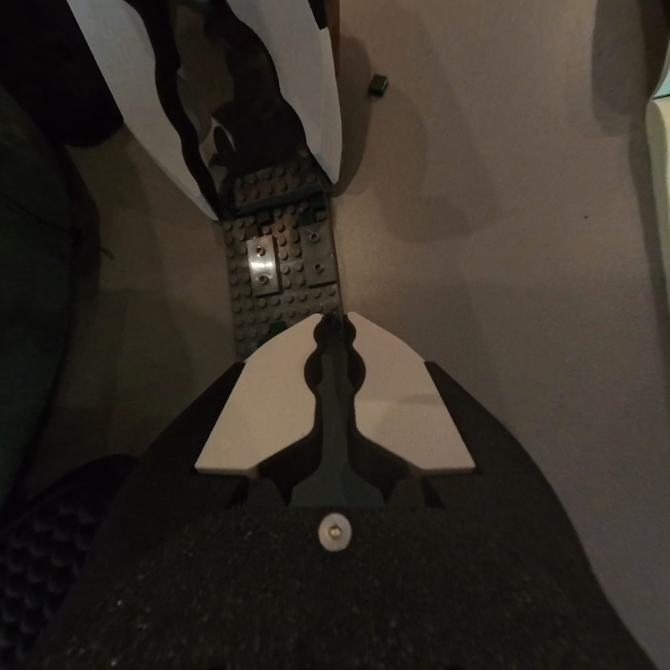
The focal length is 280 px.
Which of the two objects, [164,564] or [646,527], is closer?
[164,564]

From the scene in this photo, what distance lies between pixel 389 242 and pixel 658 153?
0.384 ft

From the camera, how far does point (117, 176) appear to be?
0.190 meters

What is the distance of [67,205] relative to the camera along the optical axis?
184 millimetres

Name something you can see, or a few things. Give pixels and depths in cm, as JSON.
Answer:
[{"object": "baseplate", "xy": [282, 290], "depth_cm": 15.8}, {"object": "loose dark brick", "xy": [379, 84], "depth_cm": 14.8}]

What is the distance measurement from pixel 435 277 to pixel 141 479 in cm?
13.8

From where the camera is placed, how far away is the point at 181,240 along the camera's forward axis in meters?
0.177

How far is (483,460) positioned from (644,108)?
0.177 metres

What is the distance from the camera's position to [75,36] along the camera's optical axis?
110 mm

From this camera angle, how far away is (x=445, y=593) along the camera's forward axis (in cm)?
4.3

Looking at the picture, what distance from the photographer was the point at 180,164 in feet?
0.456

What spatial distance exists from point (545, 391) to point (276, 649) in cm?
14.2

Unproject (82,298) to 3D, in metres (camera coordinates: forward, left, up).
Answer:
(0.194, 0.174, 0.025)

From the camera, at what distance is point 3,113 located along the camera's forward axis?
17.0 centimetres

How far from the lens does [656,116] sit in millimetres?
120

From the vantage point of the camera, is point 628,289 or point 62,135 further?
point 62,135

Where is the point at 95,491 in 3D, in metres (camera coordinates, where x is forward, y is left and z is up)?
(0.163, 0.139, -0.091)
